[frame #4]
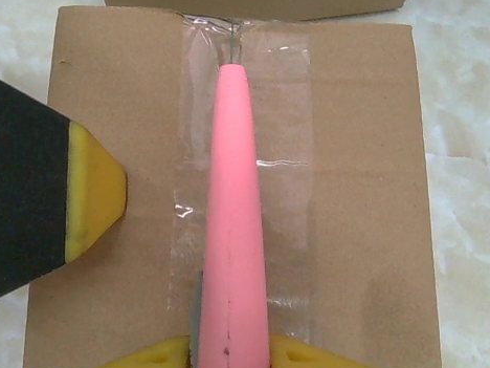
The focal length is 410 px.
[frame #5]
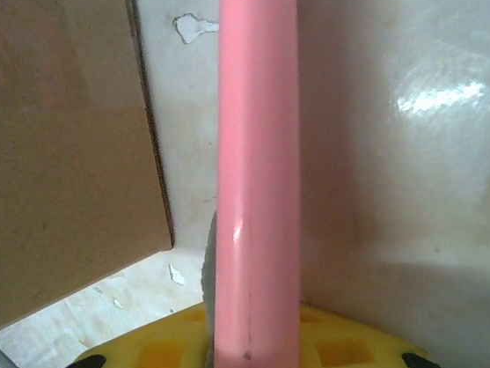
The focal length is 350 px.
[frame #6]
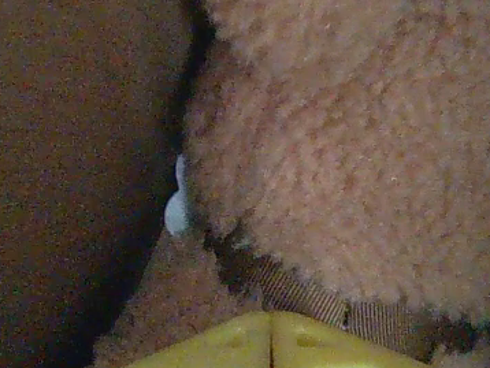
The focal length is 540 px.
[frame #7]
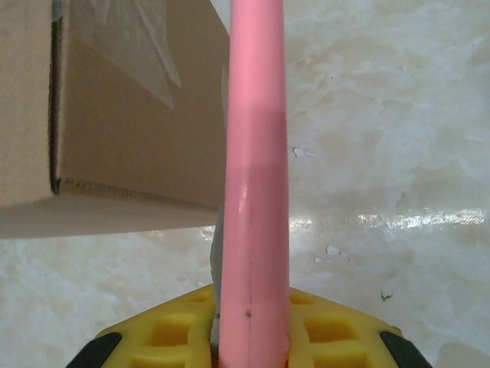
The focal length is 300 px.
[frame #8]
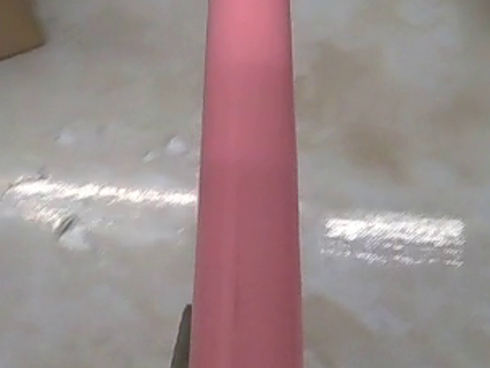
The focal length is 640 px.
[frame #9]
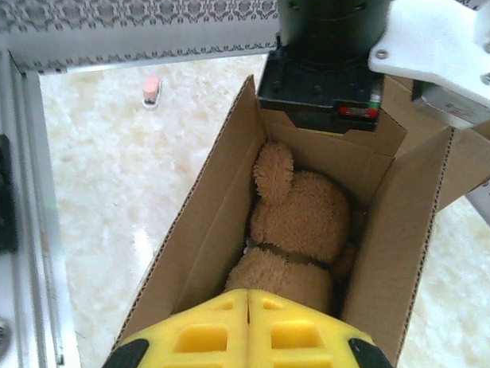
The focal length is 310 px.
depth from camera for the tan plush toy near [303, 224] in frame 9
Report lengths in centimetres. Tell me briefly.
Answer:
Depth: 31.9 centimeters.
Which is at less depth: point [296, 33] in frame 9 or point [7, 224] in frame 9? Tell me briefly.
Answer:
Point [296, 33] in frame 9.
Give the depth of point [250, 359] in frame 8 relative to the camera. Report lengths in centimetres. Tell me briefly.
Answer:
Estimated at 6.7 centimeters.
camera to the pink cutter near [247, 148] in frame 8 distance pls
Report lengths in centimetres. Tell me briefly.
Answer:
Approximately 7.8 centimeters.
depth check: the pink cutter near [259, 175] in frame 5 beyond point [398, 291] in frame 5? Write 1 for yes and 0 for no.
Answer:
0
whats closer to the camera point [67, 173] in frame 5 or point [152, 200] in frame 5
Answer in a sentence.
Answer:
That's point [67, 173] in frame 5.
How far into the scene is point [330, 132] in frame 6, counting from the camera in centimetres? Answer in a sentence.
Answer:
The camera is 10.4 centimeters from point [330, 132] in frame 6.
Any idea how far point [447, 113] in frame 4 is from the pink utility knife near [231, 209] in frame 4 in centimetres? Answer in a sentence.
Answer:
The distance is about 31.0 centimeters.
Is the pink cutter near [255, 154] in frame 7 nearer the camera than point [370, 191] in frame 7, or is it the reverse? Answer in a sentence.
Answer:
The pink cutter near [255, 154] in frame 7 is the nearer one.
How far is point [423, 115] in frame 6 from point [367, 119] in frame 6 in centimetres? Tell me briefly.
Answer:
Roughly 1.1 centimeters in a straight line.
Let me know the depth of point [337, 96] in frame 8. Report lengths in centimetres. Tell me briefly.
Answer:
Depth: 27.6 centimeters.
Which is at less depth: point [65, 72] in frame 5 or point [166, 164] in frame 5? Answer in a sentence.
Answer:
I'd say point [65, 72] in frame 5.
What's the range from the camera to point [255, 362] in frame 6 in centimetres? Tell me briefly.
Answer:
7.4 centimeters or so.
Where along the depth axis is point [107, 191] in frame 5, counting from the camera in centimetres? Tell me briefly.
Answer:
9.0 centimeters, roughly.
